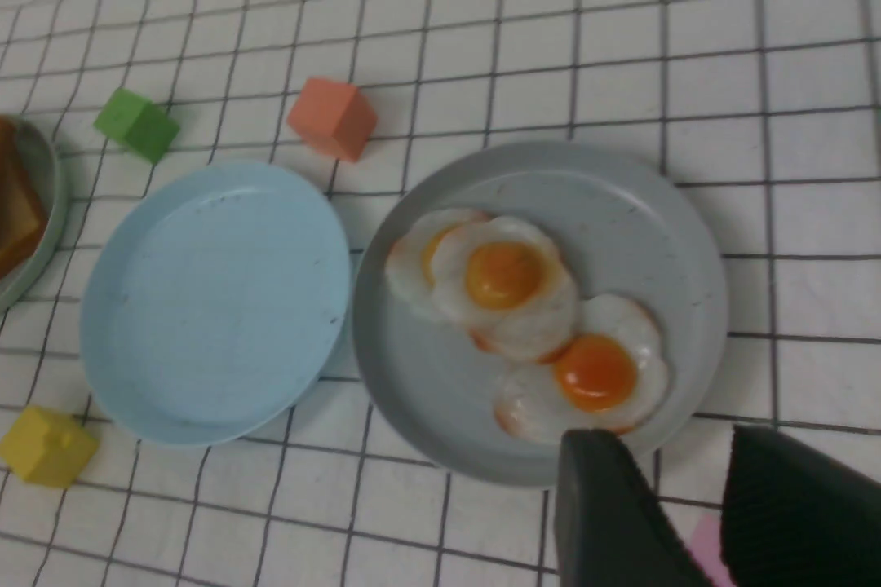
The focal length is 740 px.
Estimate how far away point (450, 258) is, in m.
0.389
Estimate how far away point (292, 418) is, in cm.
41.5
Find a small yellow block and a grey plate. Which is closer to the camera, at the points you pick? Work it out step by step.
Small yellow block: pixel (49, 447), depth: about 43.1 cm
Grey plate: pixel (625, 227), depth: about 38.1 cm
Compare the depths: 38.1 < 43.1
Closer: grey plate
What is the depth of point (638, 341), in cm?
35.3
